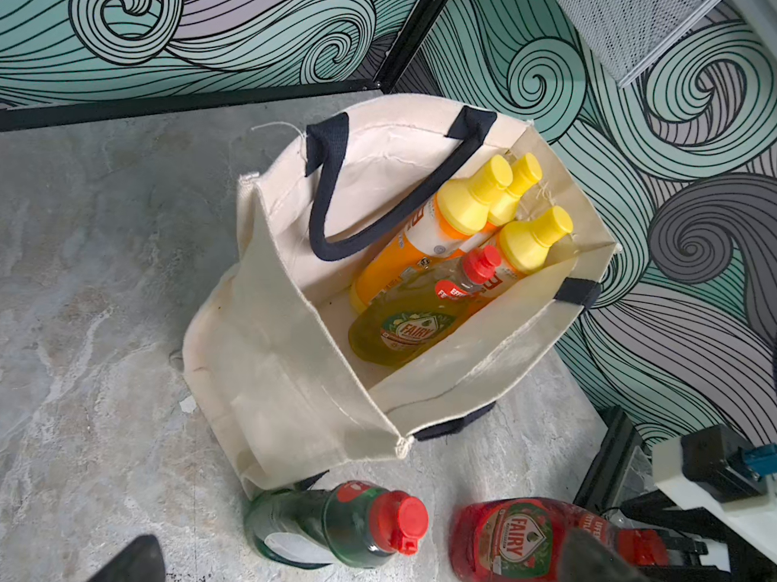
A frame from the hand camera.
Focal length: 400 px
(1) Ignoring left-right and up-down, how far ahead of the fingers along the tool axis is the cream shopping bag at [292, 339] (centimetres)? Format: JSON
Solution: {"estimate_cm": 12}
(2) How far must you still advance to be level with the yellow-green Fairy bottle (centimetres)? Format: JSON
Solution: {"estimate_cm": 32}
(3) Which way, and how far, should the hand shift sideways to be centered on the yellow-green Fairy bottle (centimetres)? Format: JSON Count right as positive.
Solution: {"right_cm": 5}
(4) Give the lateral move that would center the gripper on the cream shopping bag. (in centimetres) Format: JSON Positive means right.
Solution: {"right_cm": -4}
